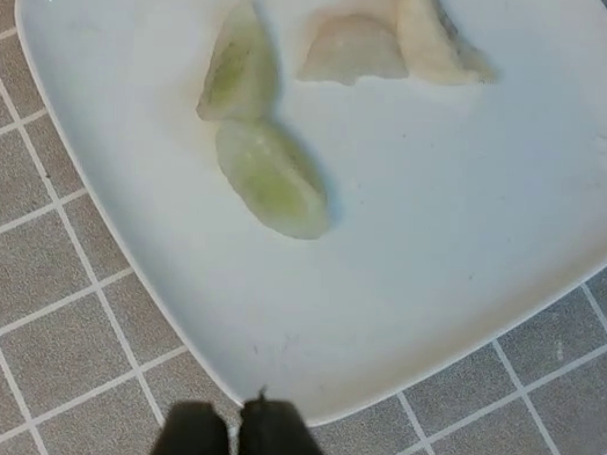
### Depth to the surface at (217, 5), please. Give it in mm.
457 millimetres

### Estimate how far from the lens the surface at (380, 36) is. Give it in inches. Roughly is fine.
18 inches

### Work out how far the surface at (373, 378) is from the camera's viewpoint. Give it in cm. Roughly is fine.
44 centimetres

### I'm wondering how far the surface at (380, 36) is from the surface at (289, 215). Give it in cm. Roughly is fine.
9 centimetres

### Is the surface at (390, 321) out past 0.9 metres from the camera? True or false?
false

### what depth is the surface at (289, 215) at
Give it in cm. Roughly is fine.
43 centimetres

